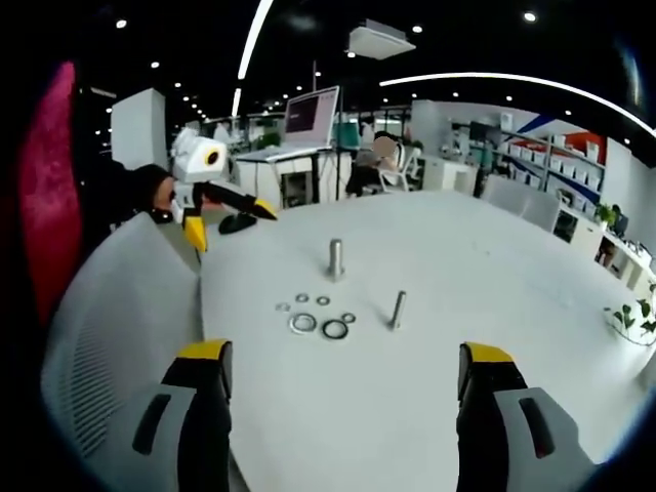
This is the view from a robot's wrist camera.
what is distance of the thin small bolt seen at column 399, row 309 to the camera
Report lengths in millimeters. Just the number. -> 247
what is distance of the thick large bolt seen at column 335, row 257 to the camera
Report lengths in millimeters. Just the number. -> 339
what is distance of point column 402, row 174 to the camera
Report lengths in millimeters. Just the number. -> 2104
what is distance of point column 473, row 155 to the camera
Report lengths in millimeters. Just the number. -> 2928
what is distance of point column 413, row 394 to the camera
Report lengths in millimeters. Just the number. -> 183
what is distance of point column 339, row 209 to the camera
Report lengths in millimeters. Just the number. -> 655
